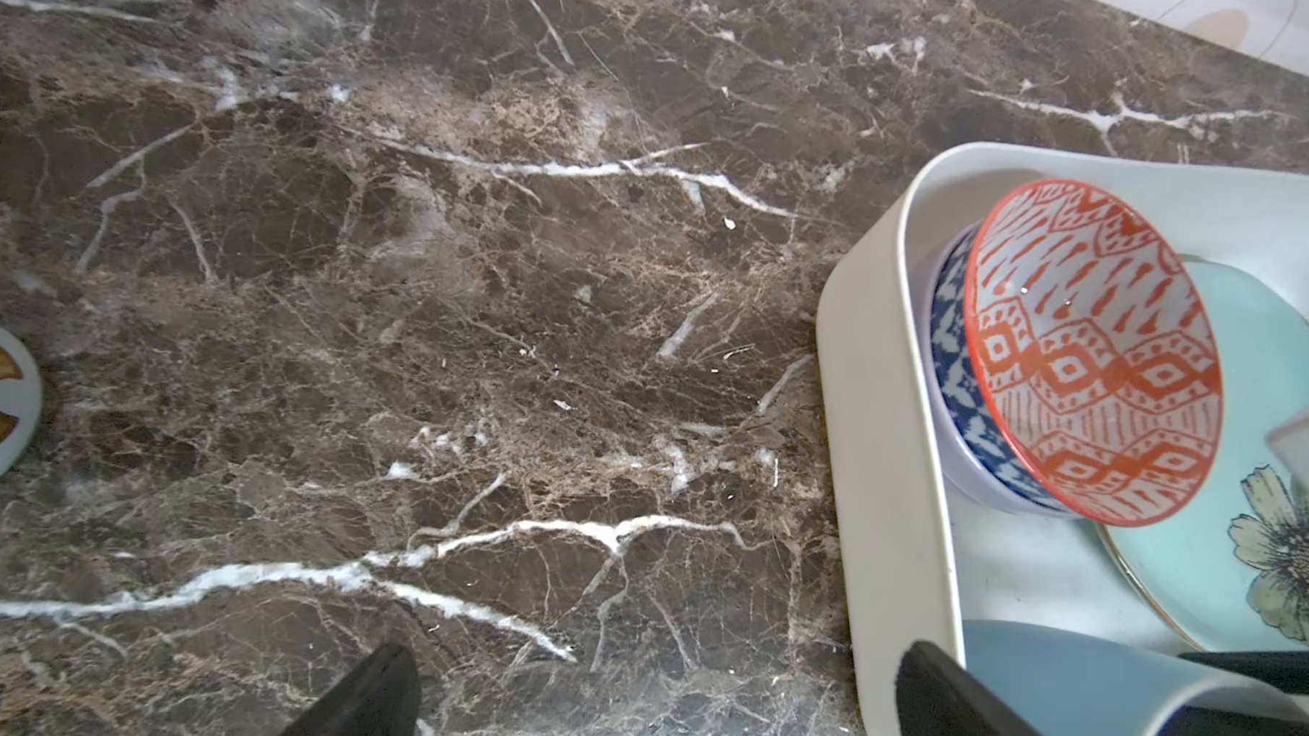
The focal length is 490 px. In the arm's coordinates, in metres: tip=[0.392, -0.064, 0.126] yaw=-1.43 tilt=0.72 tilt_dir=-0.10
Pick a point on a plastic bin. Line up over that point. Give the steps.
Plastic bin: pixel (876, 452)
Where the gripper would land: (595, 593)
Offset right in the picture: about 0.102 m
Offset up in the picture: about 0.050 m
Picture right, in the arm's axes = (cos(yaw), sin(yaw)) = (cos(-1.43), sin(-1.43)) = (0.140, -0.990)
Picture up, in the arm's axes = (-sin(yaw), cos(yaw)) = (0.990, 0.140)
Move = offset right * picture right + offset up * picture up = 0.102 * (0.140, -0.990) + 0.050 * (0.990, 0.140) = (0.064, -0.094) m
Goal = tip + move = (0.392, -0.064) + (0.064, -0.094) = (0.456, -0.158) m
Length of the move = sqrt(0.064^2 + (-0.094)^2) = 0.114 m
Lined up already (within 0.02 m)? 0.114 >= 0.02, so no
